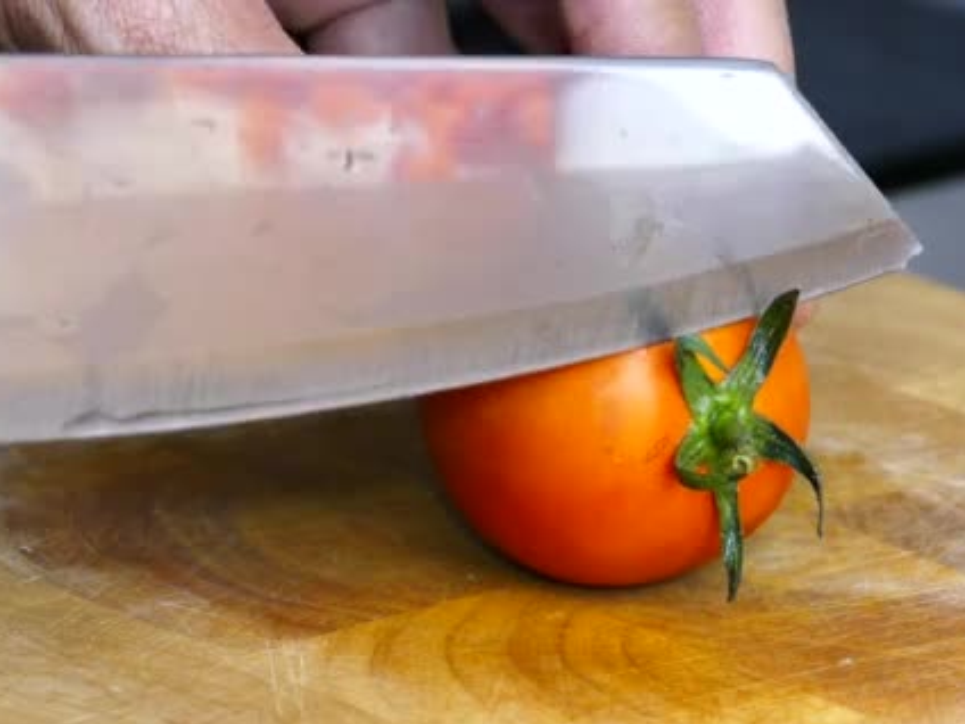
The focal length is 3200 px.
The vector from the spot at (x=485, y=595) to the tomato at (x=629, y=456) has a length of 3.4 cm.
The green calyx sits 42.5 cm from the camera.
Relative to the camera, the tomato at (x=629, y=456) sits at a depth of 42.7 cm.
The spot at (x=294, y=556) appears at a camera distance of 45.8 cm.
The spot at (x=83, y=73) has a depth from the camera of 41.7 cm.
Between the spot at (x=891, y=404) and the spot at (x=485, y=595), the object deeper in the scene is the spot at (x=891, y=404).
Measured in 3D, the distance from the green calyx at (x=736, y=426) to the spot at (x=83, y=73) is 9.8 cm.
